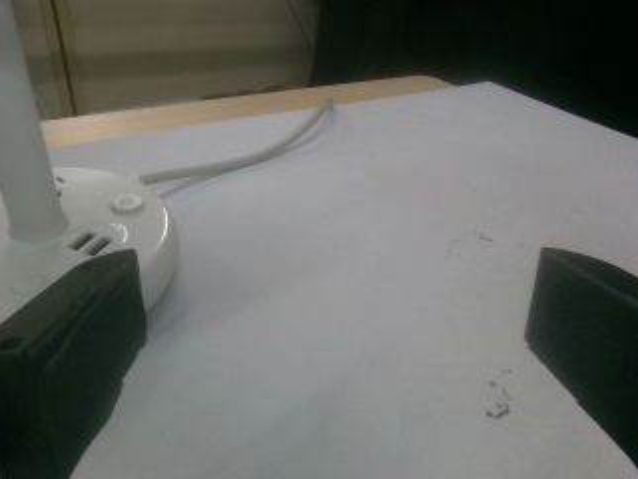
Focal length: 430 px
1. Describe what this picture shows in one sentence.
Two dark gripper fingers frame a scuffed white table surface, with a round white device base, its upright post and a pale cable on the left.
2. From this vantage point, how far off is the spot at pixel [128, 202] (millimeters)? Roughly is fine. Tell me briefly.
209 millimeters.
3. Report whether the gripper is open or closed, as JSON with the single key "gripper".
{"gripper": "open"}
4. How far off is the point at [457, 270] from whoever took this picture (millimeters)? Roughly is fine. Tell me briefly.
Close to 255 millimeters.
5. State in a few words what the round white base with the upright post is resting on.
on a white tabletop
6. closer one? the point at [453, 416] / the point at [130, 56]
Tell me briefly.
The closer one is the point at [453, 416].
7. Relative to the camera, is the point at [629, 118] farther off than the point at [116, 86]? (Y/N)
N.
